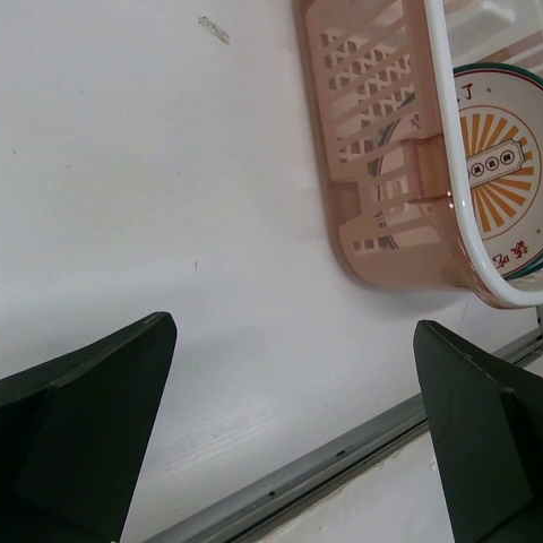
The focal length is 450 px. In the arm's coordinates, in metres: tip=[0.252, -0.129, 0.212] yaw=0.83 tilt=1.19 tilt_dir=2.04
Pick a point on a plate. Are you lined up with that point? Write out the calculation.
Plate: at (522, 136)
Spot straight below the gripper: (107, 337)
Gap right in the image ~ 0.273 m
Gap up in the image ~ 0.175 m
Image right, in the arm's axes = (cos(yaw), sin(yaw)) = (cos(0.83), sin(0.83)) = (0.675, 0.738)
Image up, in the arm's axes = (-sin(yaw), cos(yaw)) = (-0.738, 0.675)
Move = gap right * image right + gap up * image up = 0.273 * (0.675, 0.738) + 0.175 * (-0.738, 0.675) = (0.055, 0.320) m
Goal = tip + move = (0.252, -0.129) + (0.055, 0.320) = (0.307, 0.191) m
Distance to move = sqrt(0.055**2 + 0.320**2) = 0.325 m
Lined up (within 0.02 m)? 0.325 >= 0.02, so no
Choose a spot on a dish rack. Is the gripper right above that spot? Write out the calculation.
Dish rack: at (376, 55)
Spot straight below the gripper: (107, 337)
Gap right in the image ~ 0.155 m
Gap up in the image ~ 0.227 m
Image right, in the arm's axes = (cos(yaw), sin(yaw)) = (cos(0.83), sin(0.83)) = (0.675, 0.738)
Image up, in the arm's axes = (-sin(yaw), cos(yaw)) = (-0.738, 0.675)
Move = gap right * image right + gap up * image up = 0.155 * (0.675, 0.738) + 0.227 * (-0.738, 0.675) = (-0.063, 0.268) m
Goal = tip + move = (0.252, -0.129) + (-0.063, 0.268) = (0.189, 0.139) m
Distance to move = sqrt((-0.063)**2 + 0.268**2) = 0.275 m
Lined up (within 0.02 m)? 0.275 >= 0.02, so no
